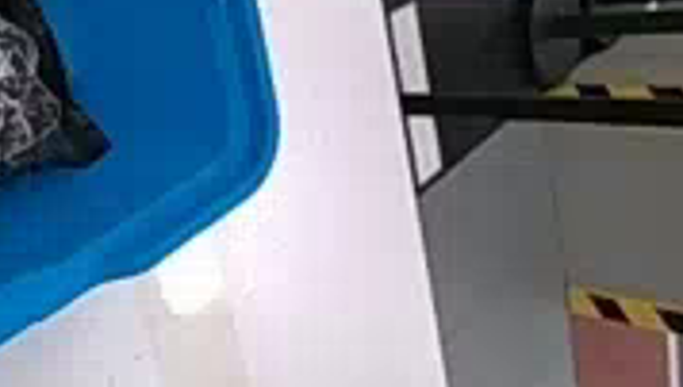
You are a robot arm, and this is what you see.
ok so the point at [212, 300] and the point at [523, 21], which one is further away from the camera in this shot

the point at [523, 21]

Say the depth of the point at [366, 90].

17.9 in

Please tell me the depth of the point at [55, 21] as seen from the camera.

11.1 in

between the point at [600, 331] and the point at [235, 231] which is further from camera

the point at [600, 331]

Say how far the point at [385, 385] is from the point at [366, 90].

6.8 in

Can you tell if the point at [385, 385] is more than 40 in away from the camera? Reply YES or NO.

NO

